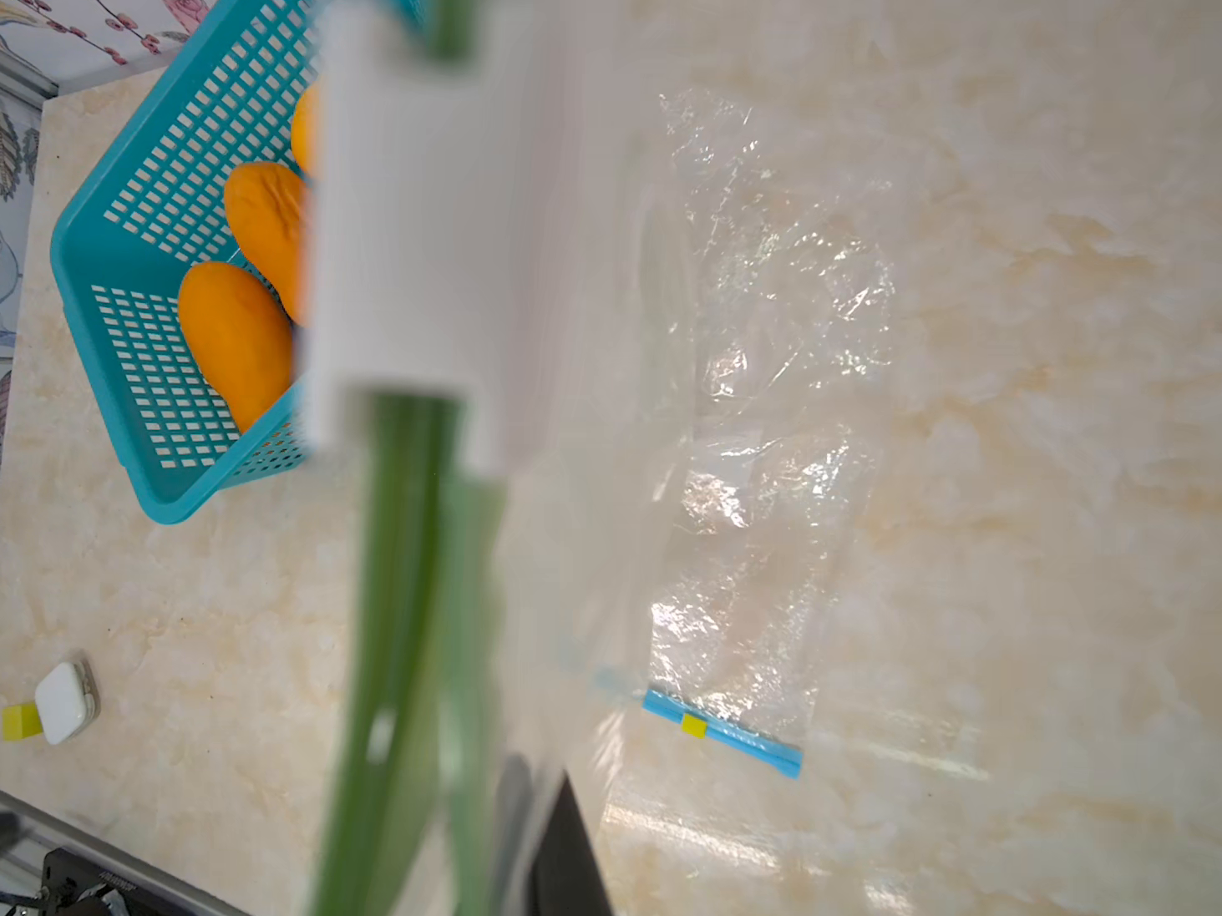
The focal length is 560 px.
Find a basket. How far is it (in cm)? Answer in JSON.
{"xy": [139, 229], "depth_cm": 44.9}
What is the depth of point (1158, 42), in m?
0.279
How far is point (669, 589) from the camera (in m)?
0.347
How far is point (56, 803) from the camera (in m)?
0.544
